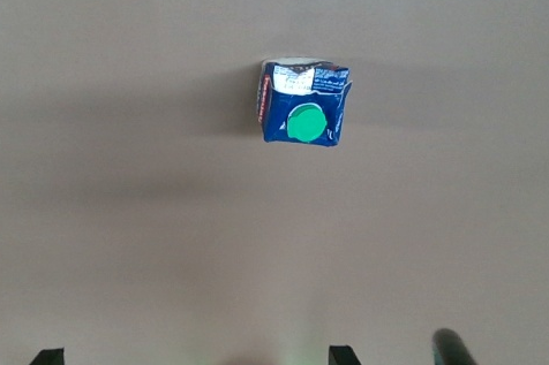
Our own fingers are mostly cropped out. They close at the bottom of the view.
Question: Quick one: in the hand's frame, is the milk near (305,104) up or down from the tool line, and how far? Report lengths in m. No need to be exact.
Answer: up: 0.11 m

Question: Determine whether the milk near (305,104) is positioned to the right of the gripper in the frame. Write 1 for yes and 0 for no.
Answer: 1

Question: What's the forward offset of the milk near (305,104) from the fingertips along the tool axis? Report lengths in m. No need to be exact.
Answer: around 0.22 m

